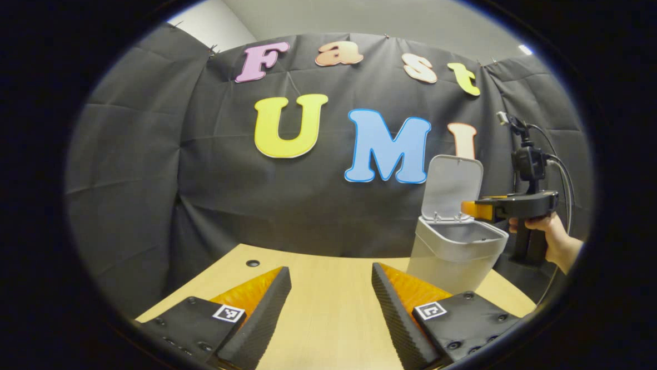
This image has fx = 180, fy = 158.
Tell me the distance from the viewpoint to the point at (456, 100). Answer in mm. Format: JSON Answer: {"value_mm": 519}
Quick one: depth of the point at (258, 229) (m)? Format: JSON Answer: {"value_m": 0.66}
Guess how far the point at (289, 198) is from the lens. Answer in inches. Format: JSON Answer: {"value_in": 25}
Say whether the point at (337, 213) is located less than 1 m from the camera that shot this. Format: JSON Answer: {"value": true}
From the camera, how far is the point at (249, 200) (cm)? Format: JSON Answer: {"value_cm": 65}
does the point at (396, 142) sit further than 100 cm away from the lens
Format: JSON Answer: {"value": false}
